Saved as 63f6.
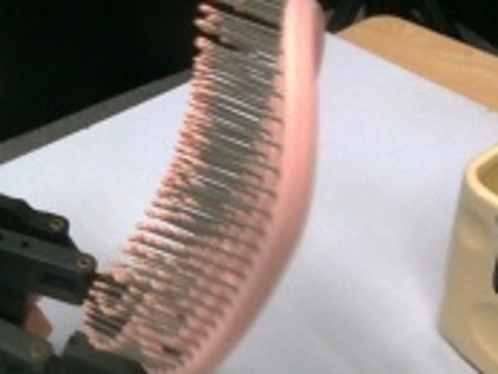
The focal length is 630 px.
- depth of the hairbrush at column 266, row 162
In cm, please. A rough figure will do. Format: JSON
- {"answer_cm": 15}
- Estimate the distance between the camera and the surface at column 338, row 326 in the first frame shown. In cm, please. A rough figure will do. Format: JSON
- {"answer_cm": 36}
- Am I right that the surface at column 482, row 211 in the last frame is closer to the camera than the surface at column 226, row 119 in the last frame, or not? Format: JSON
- {"answer": false}
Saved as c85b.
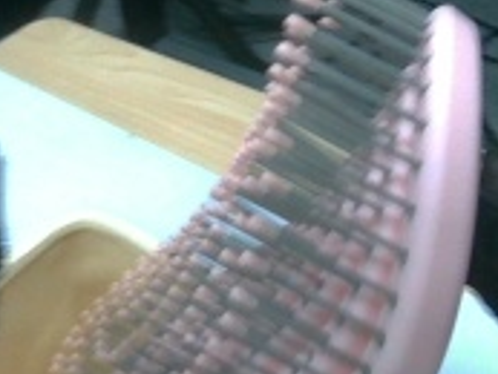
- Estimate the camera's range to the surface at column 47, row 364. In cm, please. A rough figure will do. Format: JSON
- {"answer_cm": 22}
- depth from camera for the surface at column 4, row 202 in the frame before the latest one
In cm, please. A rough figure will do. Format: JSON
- {"answer_cm": 23}
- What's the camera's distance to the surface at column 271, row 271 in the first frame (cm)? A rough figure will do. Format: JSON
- {"answer_cm": 15}
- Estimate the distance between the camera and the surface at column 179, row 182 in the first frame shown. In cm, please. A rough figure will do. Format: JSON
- {"answer_cm": 17}
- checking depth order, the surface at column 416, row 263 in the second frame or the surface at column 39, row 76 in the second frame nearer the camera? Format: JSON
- {"answer": "surface at column 416, row 263 in the second frame"}
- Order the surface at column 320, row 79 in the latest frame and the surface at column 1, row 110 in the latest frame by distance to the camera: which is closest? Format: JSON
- {"answer": "surface at column 320, row 79 in the latest frame"}
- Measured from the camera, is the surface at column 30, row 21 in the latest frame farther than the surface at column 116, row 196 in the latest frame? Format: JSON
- {"answer": true}
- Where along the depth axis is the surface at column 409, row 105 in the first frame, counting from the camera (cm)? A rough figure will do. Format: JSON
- {"answer_cm": 51}
